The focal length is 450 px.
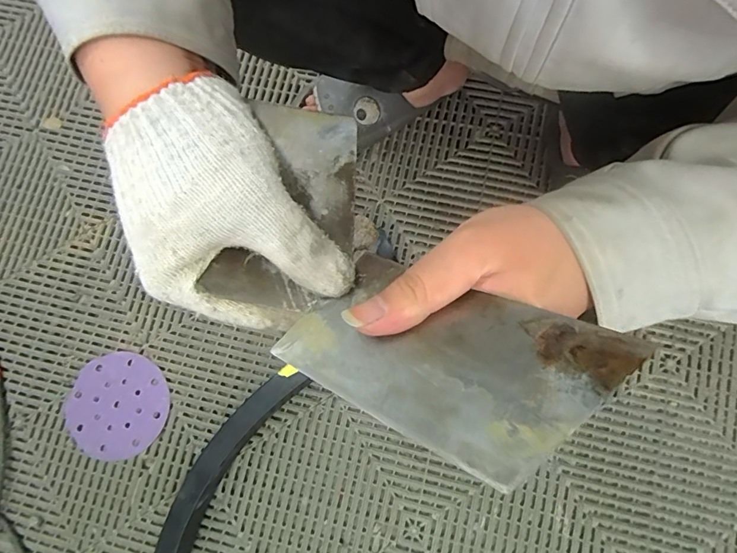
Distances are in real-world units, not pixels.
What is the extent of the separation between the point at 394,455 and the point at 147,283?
0.469 meters

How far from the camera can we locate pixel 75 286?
25.52 inches

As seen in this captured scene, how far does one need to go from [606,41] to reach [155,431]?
645 mm

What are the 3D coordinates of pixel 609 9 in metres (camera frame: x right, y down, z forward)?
(0.096, -0.106, 0.177)

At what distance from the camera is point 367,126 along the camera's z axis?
2.046 feet

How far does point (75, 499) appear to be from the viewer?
583mm

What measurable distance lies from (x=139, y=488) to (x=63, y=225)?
393 millimetres

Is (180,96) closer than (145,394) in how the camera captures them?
Yes

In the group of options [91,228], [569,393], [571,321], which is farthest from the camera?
[91,228]

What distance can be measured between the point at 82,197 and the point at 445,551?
712mm

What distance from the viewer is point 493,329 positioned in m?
0.188

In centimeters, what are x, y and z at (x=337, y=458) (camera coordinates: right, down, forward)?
(-4.0, 24.1, 58.8)

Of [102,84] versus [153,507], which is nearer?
[102,84]

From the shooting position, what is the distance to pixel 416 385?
17.8 centimetres

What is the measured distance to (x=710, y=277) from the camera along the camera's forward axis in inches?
7.90

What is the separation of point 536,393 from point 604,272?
2.89 inches

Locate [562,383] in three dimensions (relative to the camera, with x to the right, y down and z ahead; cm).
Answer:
(7.1, 3.9, 16.3)

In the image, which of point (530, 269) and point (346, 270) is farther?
point (346, 270)

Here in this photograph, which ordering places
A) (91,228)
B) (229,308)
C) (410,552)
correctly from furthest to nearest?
(91,228)
(410,552)
(229,308)

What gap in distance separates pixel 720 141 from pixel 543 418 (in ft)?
0.539

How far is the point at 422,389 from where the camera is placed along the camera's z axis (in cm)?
17.6

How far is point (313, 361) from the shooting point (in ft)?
0.645

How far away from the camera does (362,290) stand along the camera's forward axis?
22.1cm
